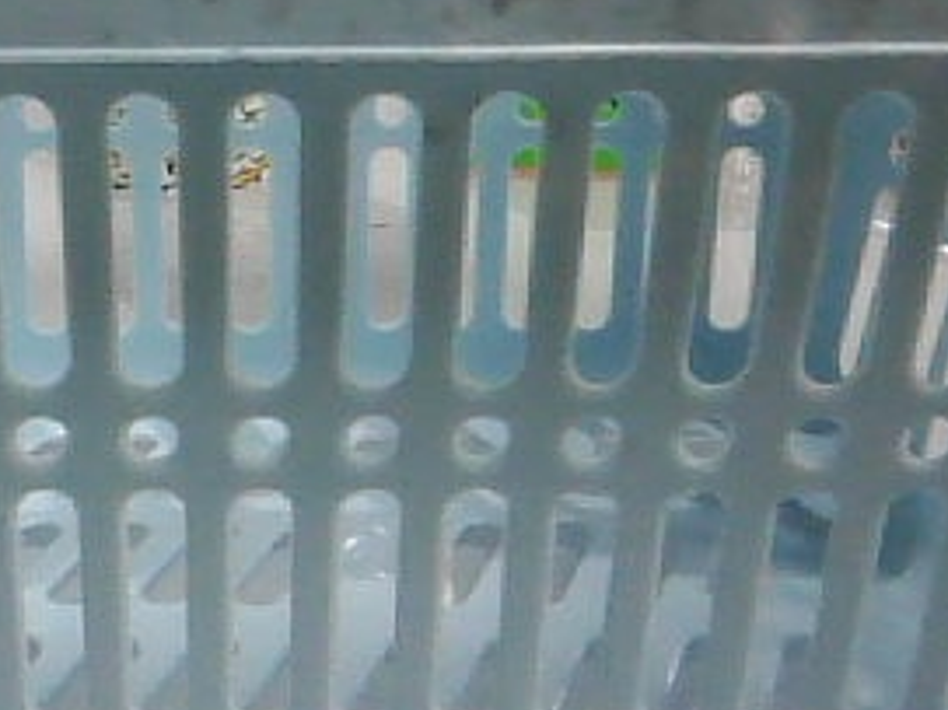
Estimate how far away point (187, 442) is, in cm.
29.7
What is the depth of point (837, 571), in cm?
30.9
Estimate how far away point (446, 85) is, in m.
0.266
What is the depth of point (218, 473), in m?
0.299
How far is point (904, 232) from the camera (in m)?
0.278
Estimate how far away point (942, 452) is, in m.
0.298
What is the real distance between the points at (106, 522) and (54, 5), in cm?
10.2
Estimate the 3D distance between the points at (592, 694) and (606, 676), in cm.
0.5
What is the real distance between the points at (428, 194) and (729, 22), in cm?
5.5
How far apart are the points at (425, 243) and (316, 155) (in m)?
0.023
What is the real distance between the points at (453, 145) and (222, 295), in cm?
4.5
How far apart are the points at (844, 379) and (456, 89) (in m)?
0.086
